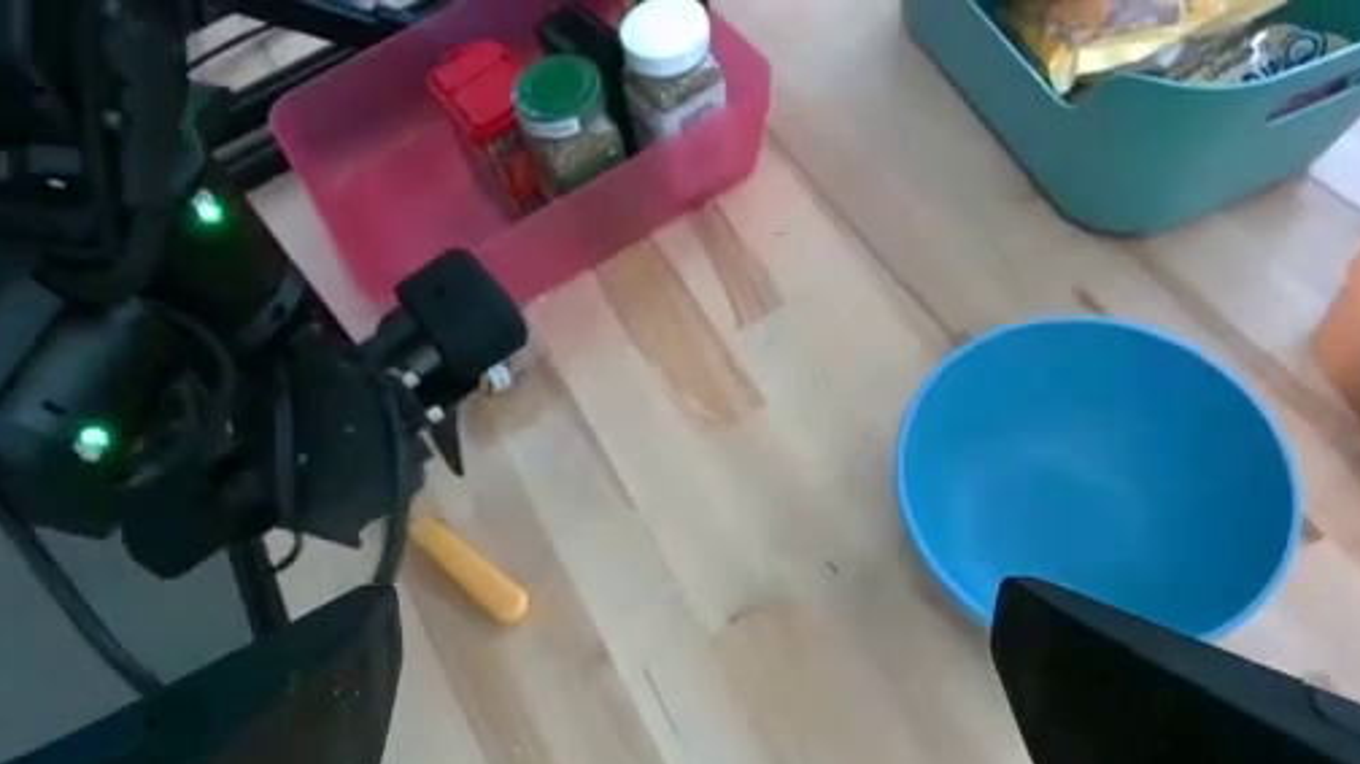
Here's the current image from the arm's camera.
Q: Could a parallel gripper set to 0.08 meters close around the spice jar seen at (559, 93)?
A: yes
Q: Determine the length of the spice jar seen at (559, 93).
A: 0.061 meters
